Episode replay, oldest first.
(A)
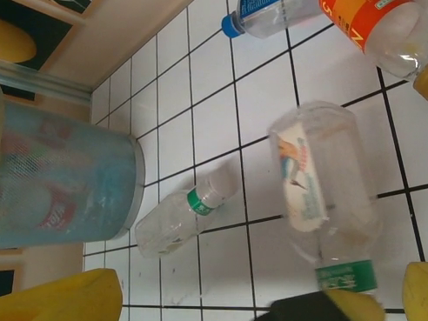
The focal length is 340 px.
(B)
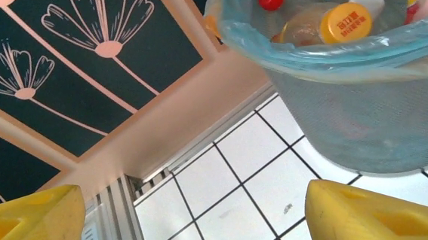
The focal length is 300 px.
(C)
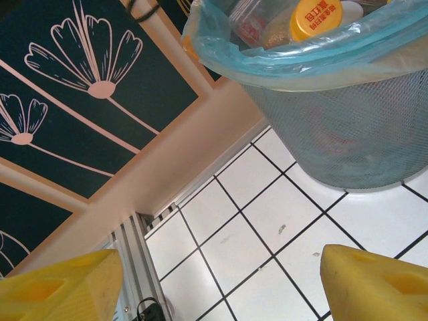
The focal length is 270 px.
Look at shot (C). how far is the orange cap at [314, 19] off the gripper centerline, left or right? My estimate is 6.1 cm right.
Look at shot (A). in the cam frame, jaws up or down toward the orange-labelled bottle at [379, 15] Camera frame says up.
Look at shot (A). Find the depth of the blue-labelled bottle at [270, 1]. It's 38.5 cm away.
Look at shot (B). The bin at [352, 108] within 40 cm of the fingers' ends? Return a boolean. true
